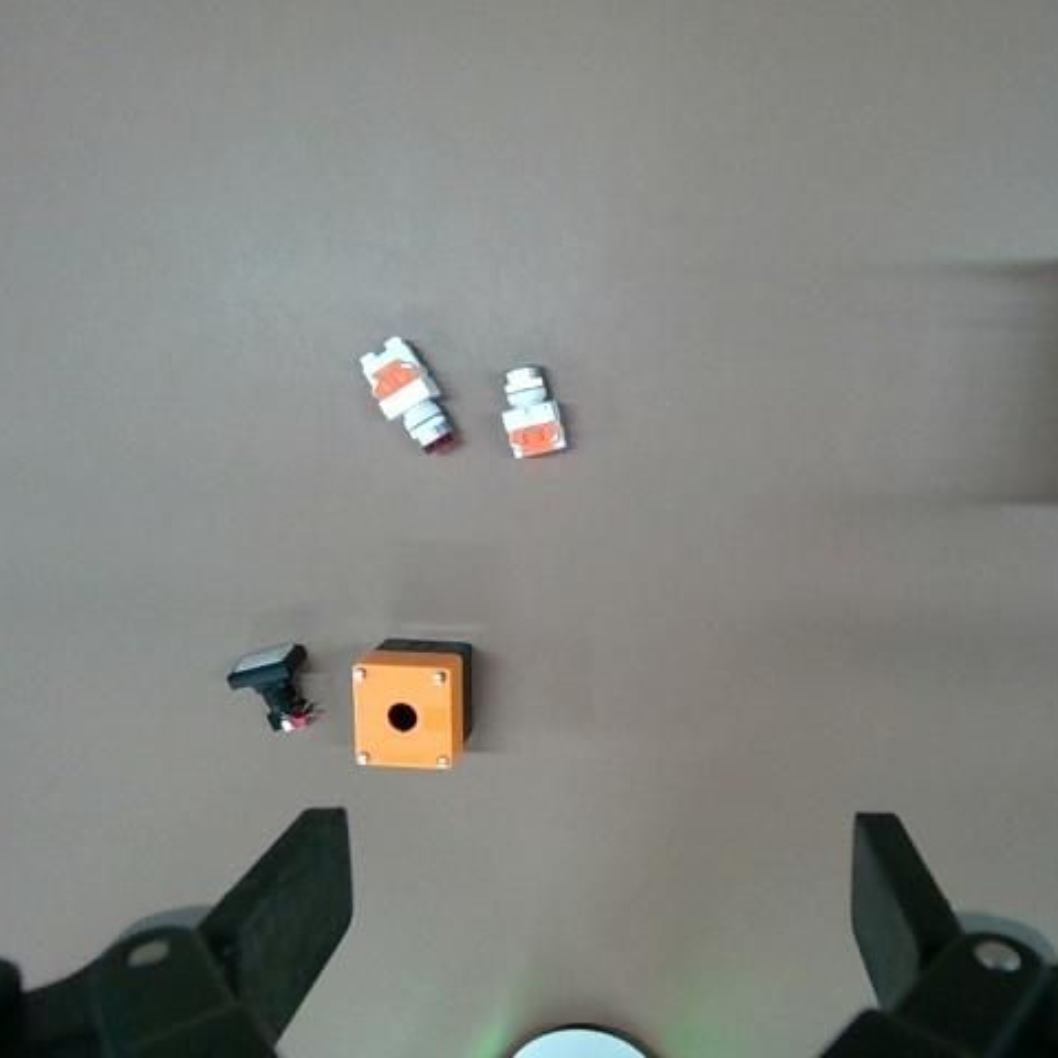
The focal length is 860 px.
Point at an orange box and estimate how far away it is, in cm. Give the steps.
Pixel: (411, 682)
Edges: (413, 640), (413, 765)
Size in the image = 765 − 640 = 125 px
Physical size ≈ 9.4 cm
Depth = focal length × physical size / size in the image = 860 × 9.4 / 125 = 64.7 cm
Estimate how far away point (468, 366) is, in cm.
62.9
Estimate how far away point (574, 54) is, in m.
0.586
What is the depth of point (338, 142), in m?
0.603
